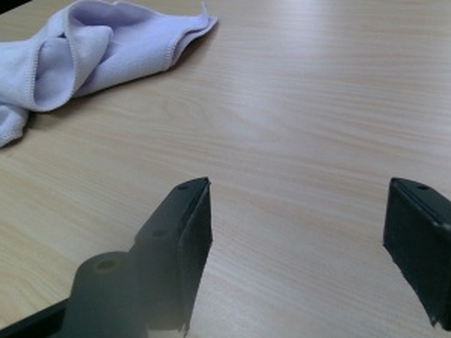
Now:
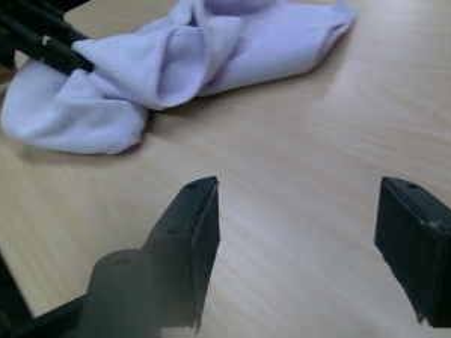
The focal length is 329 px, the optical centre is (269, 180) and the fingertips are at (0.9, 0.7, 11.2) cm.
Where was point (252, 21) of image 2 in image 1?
[122, 29]
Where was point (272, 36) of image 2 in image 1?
[136, 41]
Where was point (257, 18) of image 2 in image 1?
[127, 26]
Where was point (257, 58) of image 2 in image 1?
[121, 59]
